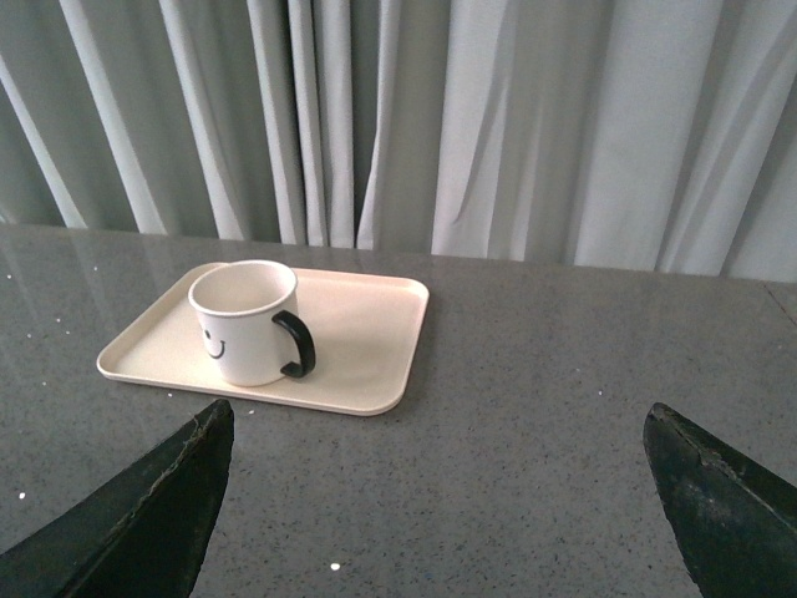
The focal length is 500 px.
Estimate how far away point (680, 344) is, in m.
0.519
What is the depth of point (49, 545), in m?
0.062
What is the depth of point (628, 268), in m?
0.651
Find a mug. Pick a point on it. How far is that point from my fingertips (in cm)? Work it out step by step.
Where the fingertips would meet: at (437, 416), depth: about 10.0 cm
Mug: at (255, 335), depth: about 42.8 cm
Ahead = object depth - fingertip depth = 42.8 - 10.0 = 32.8 cm
Right of the fingertips: about -13.1 cm
Down from the fingertips: about 0.4 cm
Distance = sqrt(ahead^2 + right^2 + down^2) = sqrt(32.8^2 + (-13.1)^2 + 0.4^2) = 35.3 cm
